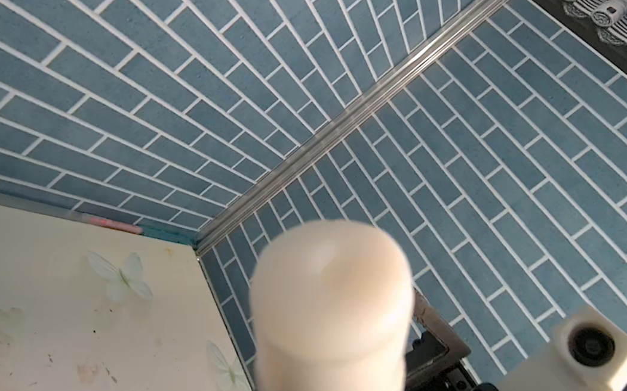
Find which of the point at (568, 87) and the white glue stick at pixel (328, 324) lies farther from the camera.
The point at (568, 87).

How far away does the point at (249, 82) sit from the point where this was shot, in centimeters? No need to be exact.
63 centimeters, roughly.

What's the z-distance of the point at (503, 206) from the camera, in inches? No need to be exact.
The depth is 27 inches.

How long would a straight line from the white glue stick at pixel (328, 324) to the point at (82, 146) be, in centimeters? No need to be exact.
Roughly 61 centimeters in a straight line.

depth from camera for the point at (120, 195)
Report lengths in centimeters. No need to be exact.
Roughly 68 centimeters from the viewpoint.

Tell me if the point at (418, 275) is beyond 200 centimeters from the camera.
No.

